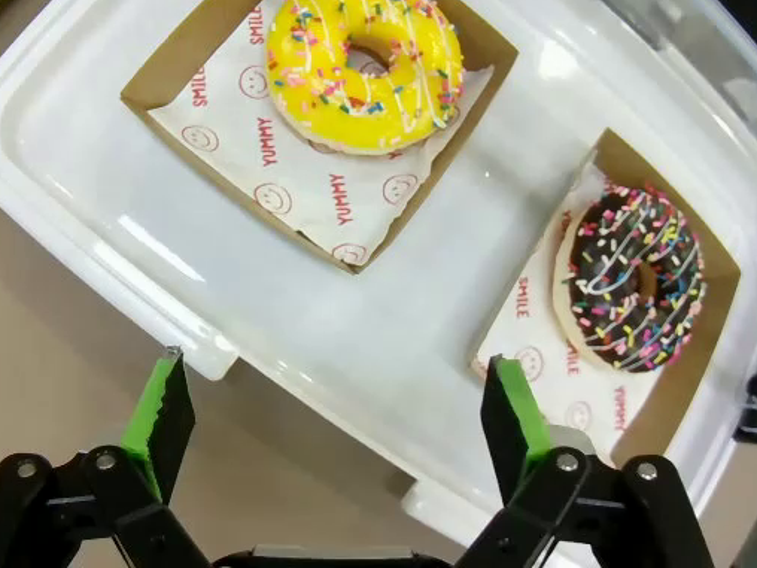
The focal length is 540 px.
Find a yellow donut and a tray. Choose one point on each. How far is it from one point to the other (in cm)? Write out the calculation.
Yellow donut: pixel (352, 112), depth ≈ 22.9 cm
Tray: pixel (224, 288), depth ≈ 24.2 cm
Gap in the image plane ≈ 9.6 cm
Depth gap = 24.2 - 22.9 = 1.3 cm
Total distance = √(gap in the image plane² + depth gap²) = √(9.6² + 1.3²) = 9.7 cm
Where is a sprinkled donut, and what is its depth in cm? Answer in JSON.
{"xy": [628, 278], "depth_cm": 22.5}
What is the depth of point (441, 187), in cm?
26.3
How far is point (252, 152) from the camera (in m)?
0.251
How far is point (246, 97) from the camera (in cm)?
25.6
